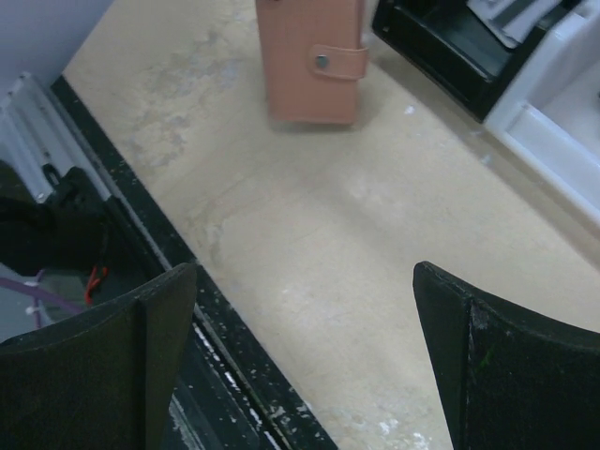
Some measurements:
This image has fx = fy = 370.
> Estimate depth: the card holder seen at (309, 65).
about 10.8 inches
> Could you check if the spot at pixel (520, 424) is closer to the camera than 2 inches?
nope
> Tell me if the spot at pixel (265, 286) is beyond 20 inches from the camera.
nope
> Let me know the depth of the spot at pixel (124, 384).
about 3.6 inches
